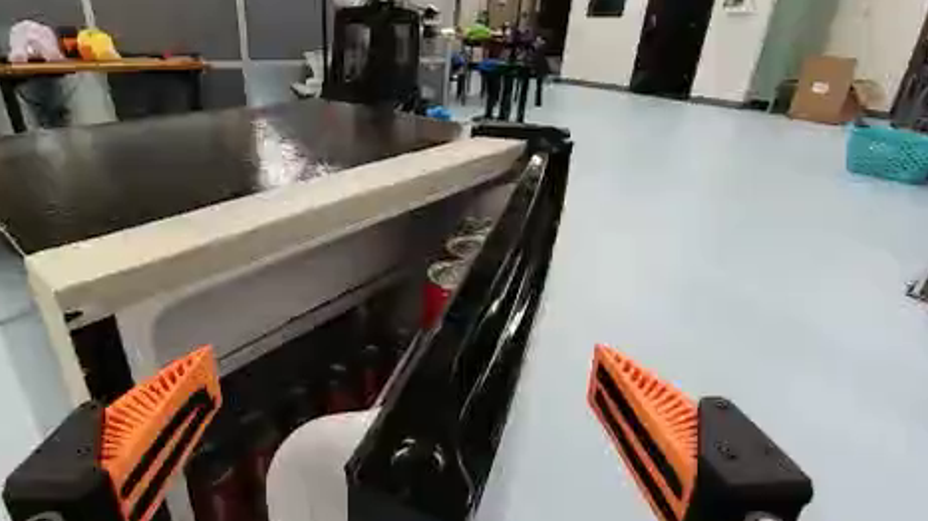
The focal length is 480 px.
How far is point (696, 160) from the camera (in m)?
3.663
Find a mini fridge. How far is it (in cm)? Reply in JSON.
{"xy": [221, 154], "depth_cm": 41.3}
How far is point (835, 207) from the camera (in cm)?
273.7
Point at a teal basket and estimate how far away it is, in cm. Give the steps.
Position in the image: (897, 154)
Edge pixels: (893, 182), (903, 129)
Apparent size = √((903 - 893)² + (182 - 129)²) = 54 px
Physical size ≈ 35.4 cm
Distance from the camera = focal length × physical size / apparent size = 480 × 35.4 / 54 = 314.7 cm
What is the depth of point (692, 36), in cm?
585.8
